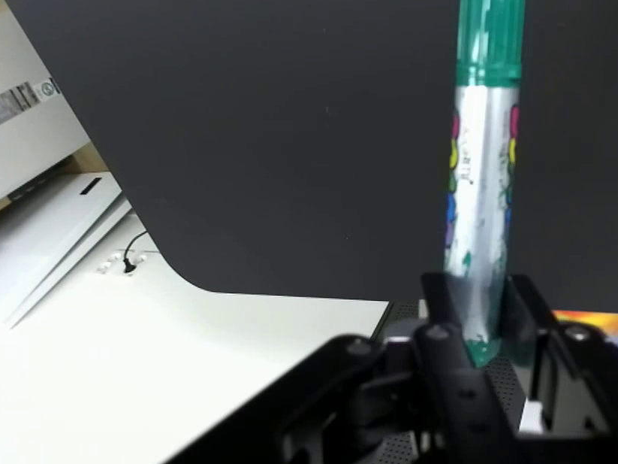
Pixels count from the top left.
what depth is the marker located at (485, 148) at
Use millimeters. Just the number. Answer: 152
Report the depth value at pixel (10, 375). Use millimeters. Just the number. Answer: 1410
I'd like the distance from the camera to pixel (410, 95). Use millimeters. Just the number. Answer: 391
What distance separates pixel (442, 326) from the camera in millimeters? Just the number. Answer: 126
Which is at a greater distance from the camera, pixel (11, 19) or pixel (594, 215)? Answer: pixel (11, 19)
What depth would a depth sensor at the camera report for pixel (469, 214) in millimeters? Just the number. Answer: 156
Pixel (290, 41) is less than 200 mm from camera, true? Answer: No.
